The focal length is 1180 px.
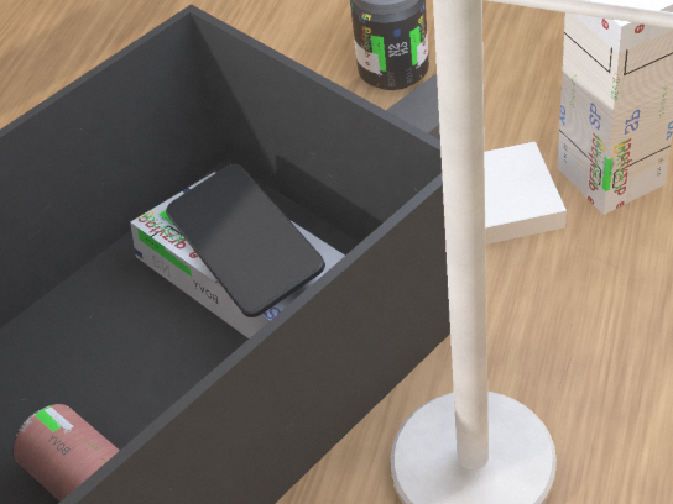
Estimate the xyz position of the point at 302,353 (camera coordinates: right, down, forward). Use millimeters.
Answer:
(-22, 68, 781)

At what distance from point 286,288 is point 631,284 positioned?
285 millimetres

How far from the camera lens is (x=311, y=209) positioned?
3.401 feet

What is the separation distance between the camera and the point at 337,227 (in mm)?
1023

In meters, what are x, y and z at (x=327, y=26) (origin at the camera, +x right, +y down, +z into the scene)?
(-0.010, -0.234, 1.220)

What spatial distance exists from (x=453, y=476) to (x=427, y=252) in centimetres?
16.1

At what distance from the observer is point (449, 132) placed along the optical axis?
1.960 feet

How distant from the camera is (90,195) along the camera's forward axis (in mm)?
991

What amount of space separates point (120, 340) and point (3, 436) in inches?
4.61

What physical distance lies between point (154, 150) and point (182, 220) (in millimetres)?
87

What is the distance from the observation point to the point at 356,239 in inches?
39.74

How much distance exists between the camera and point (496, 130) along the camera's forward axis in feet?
3.58

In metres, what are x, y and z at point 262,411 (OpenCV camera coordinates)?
(-0.048, 0.106, 0.779)

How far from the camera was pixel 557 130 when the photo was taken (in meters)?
1.08

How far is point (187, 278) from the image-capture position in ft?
3.15

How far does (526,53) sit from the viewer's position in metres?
1.16

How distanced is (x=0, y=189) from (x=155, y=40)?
17.1cm
